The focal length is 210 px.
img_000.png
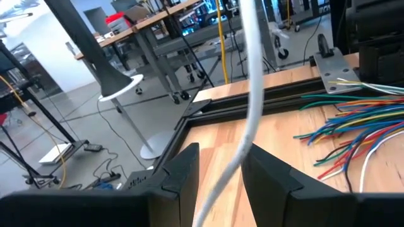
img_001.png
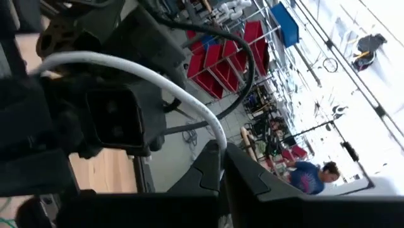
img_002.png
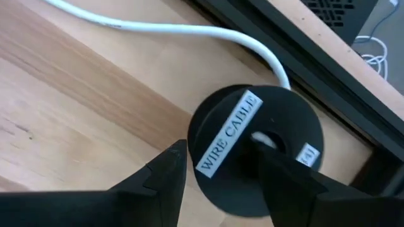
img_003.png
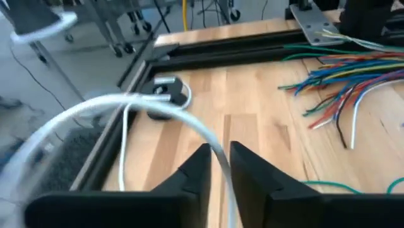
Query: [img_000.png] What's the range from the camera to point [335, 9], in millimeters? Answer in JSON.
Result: {"estimate_mm": 939}
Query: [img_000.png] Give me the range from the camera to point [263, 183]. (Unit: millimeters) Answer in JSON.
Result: {"estimate_mm": 77}
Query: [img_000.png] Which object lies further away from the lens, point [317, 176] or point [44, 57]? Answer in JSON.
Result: {"estimate": "point [44, 57]"}
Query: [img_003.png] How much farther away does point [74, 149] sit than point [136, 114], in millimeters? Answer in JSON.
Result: {"estimate_mm": 233}
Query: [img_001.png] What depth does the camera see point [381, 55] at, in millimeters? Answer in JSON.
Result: {"estimate_mm": 3209}
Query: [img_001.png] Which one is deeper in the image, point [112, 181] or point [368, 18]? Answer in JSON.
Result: {"estimate": "point [368, 18]"}
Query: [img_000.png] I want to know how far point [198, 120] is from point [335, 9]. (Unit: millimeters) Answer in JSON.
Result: {"estimate_mm": 937}
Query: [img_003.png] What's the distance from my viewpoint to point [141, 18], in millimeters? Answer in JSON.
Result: {"estimate_mm": 2564}
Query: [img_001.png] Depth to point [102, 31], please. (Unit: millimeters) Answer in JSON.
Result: {"estimate_mm": 215}
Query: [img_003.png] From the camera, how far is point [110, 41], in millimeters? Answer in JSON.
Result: {"estimate_mm": 2174}
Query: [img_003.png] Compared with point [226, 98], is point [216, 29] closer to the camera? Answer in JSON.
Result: {"estimate": false}
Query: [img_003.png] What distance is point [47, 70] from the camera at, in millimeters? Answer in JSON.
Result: {"estimate_mm": 2402}
